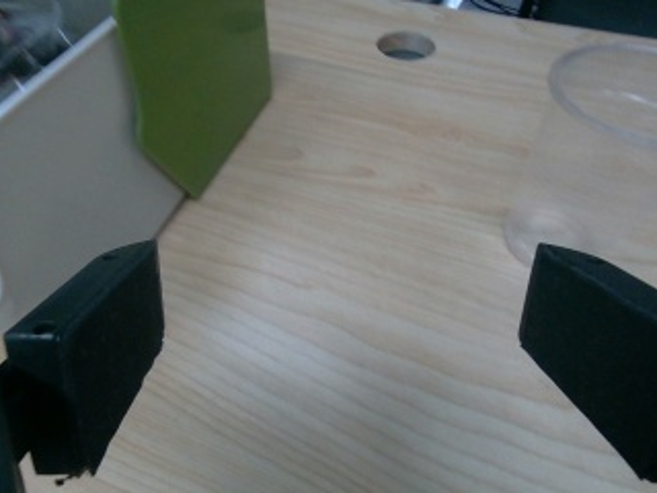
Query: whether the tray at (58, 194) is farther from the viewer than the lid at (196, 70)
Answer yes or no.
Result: no
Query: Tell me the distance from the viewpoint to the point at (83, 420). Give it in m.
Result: Somewhere near 0.063 meters.
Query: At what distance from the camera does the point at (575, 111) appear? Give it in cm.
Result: Roughly 18.0 centimeters.
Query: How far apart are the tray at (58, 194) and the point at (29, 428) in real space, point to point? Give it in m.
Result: The distance is about 0.134 meters.
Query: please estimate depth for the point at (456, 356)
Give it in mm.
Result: 212 millimeters.
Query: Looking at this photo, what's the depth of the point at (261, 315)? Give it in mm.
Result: Close to 222 millimeters.
